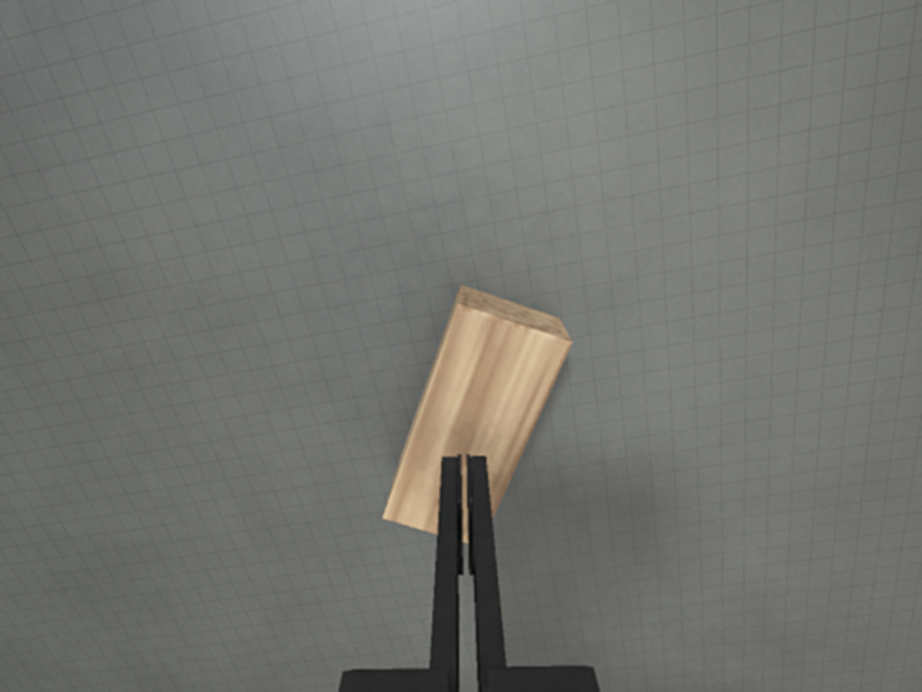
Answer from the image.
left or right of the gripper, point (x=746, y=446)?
Right.
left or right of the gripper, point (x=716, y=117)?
Right.
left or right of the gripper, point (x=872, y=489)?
Right.
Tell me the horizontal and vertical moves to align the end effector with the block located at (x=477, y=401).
0.4 cm to the right, then 1.1 cm up.
